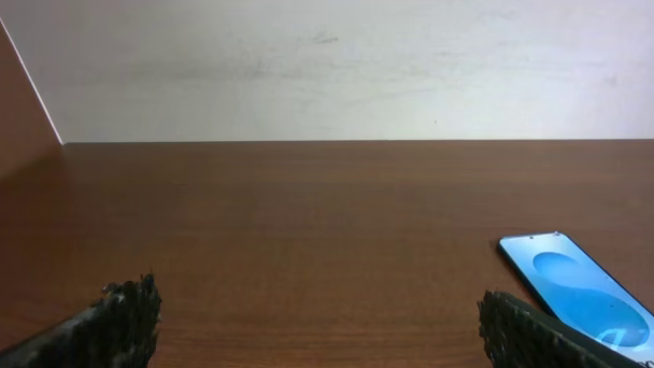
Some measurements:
I want to know how far the point at (x=186, y=164) is from the camera. I need it in metres. Just the number.
0.571
What depth does the camera see the point at (x=616, y=199) at? I need it in metres. Just the number.
0.439
In three-dimensional space, how far apart are the point at (x=513, y=347) and the point at (x=616, y=199)? I need it in metres. Just the number.
0.478
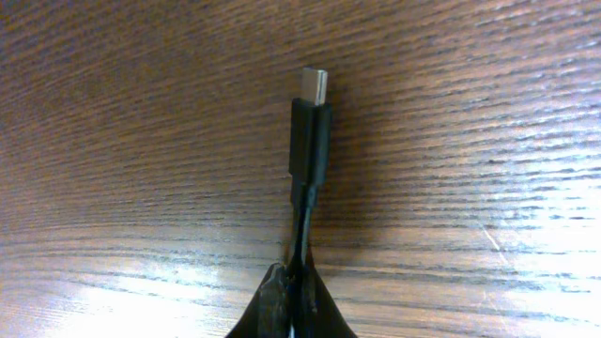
I want to know how far the point at (x=559, y=196) is from the camera. I need it in metres. Just the number.
0.066
What depth does the camera see the point at (x=478, y=51) at? I need it in metres. Just the number.
0.060
In three-dimensional space, how far apart are the point at (x=73, y=35) and the point at (x=332, y=254)? I need it in metres. Just the number.
0.103
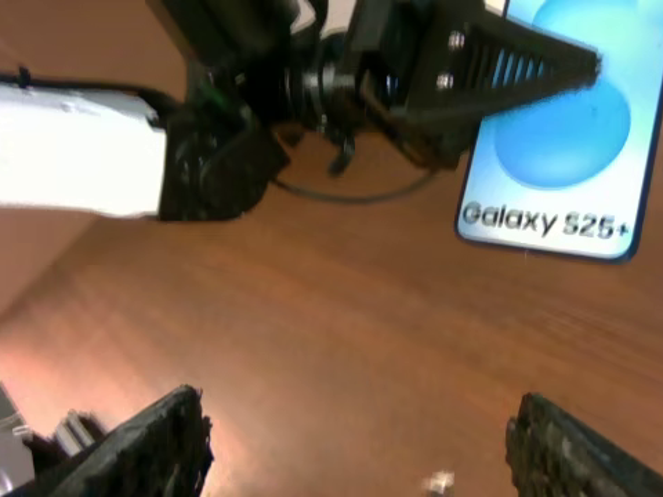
I want to know how far the point at (x=8, y=271) is from the camera. I need it in metres. Just the number.
0.803
What depth does the camera see the point at (x=307, y=220) at? I need it in metres. Just the number.
0.610
In three-dimensional space, how far apart are the point at (x=608, y=435) and the point at (x=191, y=351)? I need it in metres. Just the number.
0.446
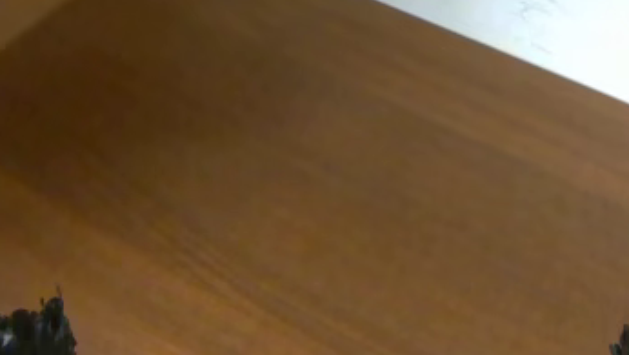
I want to know how far the point at (x=591, y=233) is from the camera. I need it in metres. Just the number.
0.546
What depth does the camera see the point at (x=206, y=26) at? I need it in metres. Just the number.
0.686
In three-dimensional space, how far apart are the point at (x=279, y=144) and the point at (x=595, y=15)? I need it in metres. Just the number.
0.359
